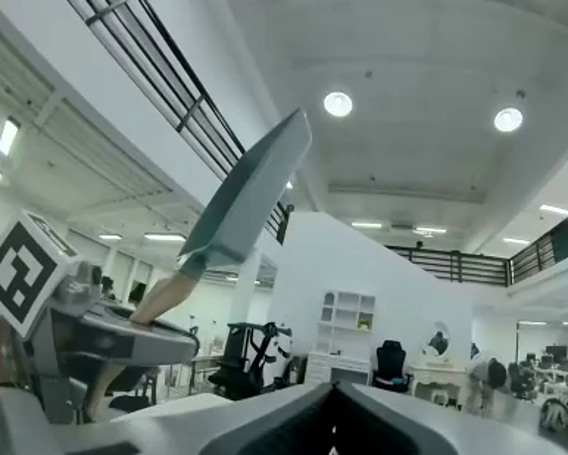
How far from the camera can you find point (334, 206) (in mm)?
8371

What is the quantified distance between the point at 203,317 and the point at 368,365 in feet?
18.443

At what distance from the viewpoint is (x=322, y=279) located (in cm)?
409.8

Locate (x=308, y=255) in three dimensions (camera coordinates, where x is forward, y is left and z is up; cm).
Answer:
(447.8, -48.0, -55.9)

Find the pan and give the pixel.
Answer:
(249, 198)

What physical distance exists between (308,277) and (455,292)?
2.909m

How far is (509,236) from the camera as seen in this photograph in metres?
5.316

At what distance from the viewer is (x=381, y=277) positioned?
12.258 ft

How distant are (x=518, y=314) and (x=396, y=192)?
17.932 feet

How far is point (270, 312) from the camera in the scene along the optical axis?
13.629ft

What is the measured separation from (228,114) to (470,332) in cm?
585.3

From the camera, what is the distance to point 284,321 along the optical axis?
3.947 metres

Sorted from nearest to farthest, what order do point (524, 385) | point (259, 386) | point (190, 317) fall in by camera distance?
point (259, 386), point (524, 385), point (190, 317)

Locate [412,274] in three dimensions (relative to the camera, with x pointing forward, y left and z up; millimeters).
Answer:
(3596, -2380, -823)

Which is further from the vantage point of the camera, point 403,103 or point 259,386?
point 403,103

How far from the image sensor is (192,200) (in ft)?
10.089

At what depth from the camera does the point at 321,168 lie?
6958 millimetres

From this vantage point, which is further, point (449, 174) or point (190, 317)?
point (190, 317)
